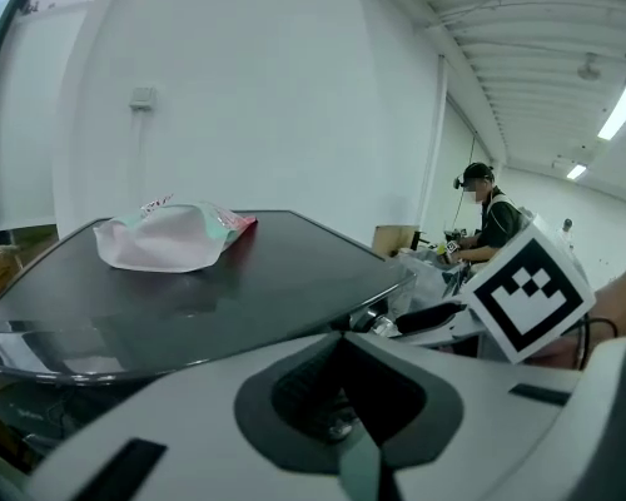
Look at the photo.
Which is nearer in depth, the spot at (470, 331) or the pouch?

spot at (470, 331)

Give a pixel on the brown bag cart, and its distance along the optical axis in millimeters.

no brown bag cart in view

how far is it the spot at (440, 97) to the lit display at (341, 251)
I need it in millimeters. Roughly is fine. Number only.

not in frame

